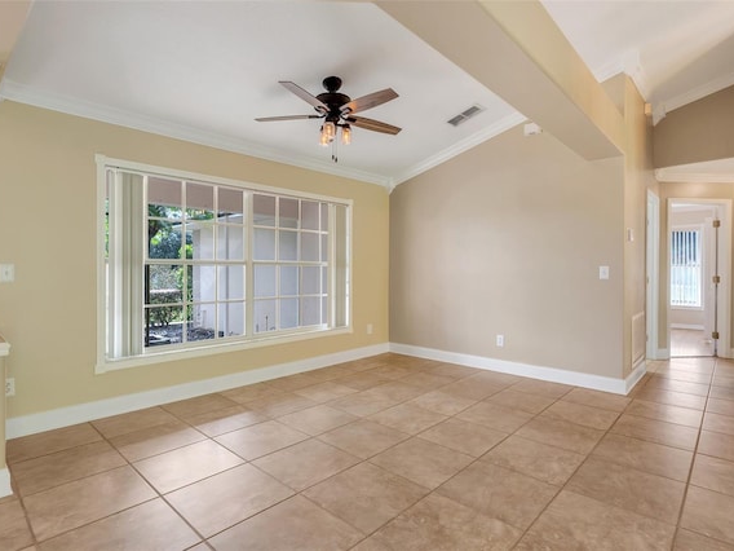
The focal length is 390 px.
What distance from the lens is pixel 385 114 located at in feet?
13.0

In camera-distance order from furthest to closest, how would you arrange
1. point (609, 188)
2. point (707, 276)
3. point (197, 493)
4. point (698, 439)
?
1. point (707, 276)
2. point (609, 188)
3. point (698, 439)
4. point (197, 493)

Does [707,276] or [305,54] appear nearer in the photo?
[305,54]

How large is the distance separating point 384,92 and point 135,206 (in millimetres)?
2412

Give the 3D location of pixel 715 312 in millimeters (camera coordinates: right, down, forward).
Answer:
(5114, 540, 5572)

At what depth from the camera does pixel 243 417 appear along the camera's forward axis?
331 centimetres

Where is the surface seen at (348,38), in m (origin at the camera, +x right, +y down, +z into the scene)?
(-0.13, -1.69, 2.77)

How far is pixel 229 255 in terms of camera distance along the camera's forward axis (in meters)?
4.34

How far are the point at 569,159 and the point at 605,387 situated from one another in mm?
2387

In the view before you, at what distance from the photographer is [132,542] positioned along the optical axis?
180cm

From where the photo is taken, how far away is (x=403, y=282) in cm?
572

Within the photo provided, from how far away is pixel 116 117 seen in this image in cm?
335

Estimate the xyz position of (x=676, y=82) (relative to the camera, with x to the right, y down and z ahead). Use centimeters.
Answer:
(341, -213, 420)

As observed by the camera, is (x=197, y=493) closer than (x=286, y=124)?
Yes

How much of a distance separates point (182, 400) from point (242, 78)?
2.90m

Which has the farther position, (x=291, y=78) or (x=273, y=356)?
(x=273, y=356)

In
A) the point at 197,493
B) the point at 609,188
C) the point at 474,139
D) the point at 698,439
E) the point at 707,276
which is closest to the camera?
the point at 197,493

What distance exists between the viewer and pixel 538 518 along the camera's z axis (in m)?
1.93

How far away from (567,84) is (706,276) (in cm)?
530

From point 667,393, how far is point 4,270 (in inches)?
230

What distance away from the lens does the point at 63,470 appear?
8.07ft

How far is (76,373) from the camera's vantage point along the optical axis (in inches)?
126

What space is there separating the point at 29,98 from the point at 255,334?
2.76 meters
